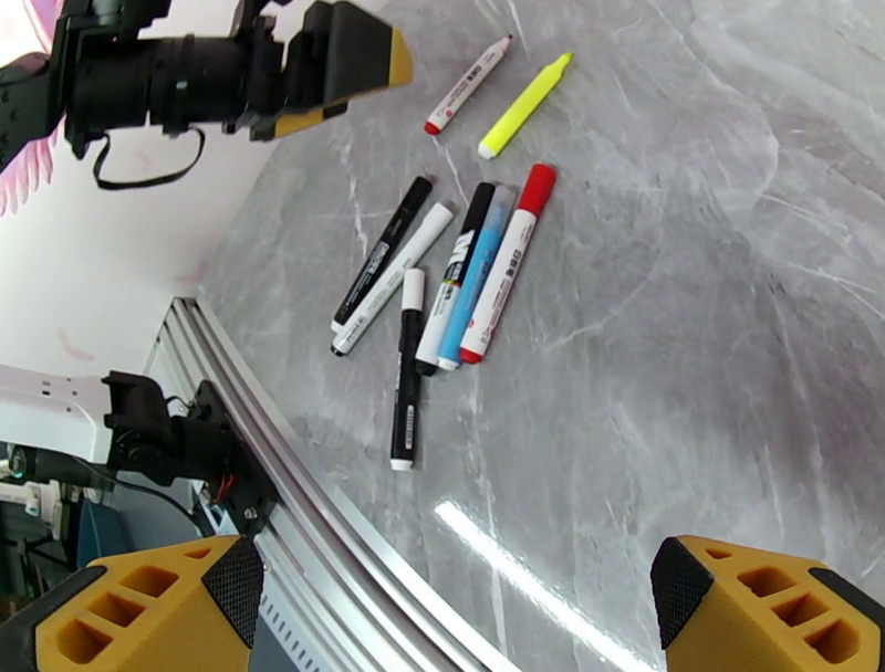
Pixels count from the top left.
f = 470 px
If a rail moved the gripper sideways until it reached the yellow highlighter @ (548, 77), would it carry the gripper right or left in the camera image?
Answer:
Right
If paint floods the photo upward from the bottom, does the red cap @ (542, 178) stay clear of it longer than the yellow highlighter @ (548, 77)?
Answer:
No
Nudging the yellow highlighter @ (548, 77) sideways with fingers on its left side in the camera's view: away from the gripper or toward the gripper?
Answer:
Away from the gripper
